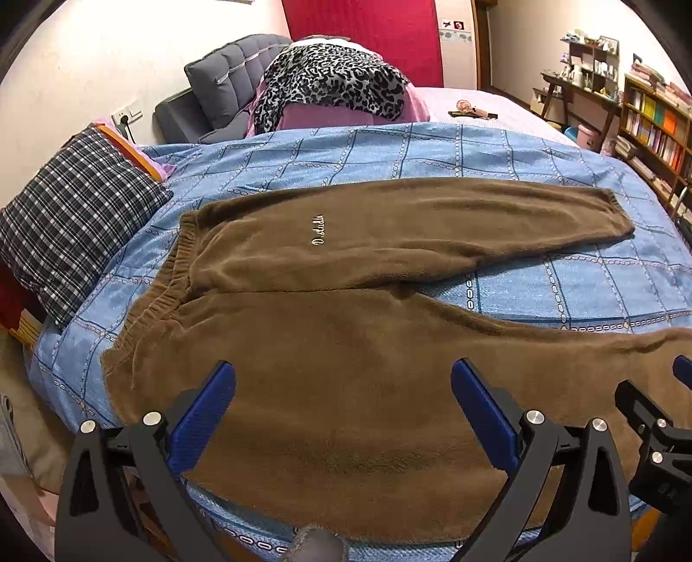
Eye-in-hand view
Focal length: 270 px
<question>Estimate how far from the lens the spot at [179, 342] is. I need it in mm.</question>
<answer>265 millimeters.</answer>
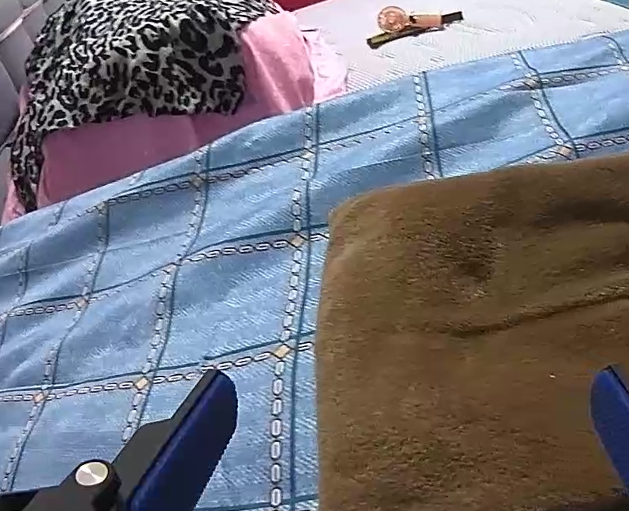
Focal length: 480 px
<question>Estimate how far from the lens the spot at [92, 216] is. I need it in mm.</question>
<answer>546 millimeters.</answer>
